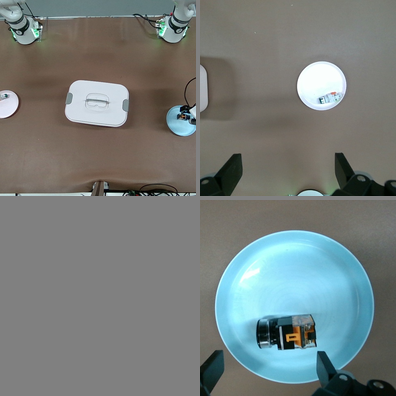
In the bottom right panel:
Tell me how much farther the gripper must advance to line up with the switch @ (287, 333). 1.3 centimetres
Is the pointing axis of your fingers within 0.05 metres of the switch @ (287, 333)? yes
